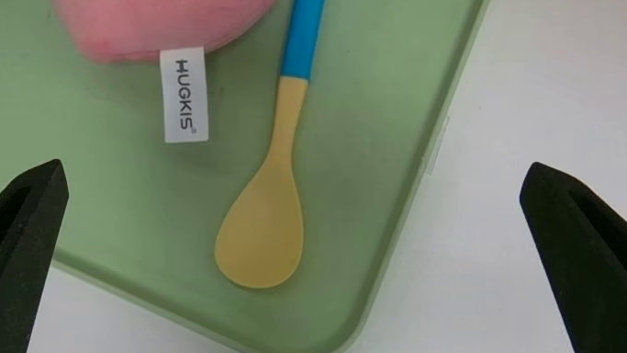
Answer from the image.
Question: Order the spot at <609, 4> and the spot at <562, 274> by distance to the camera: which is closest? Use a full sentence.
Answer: The nearer to the camera, of the spot at <609, 4> and the spot at <562, 274>, is the spot at <562, 274>.

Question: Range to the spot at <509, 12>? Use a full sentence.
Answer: The estimated depth of the spot at <509, 12> from the camera is 31.3 cm.

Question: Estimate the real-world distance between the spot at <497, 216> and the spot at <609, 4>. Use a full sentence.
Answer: The real-world distance between the spot at <497, 216> and the spot at <609, 4> is approximately 11.9 cm.

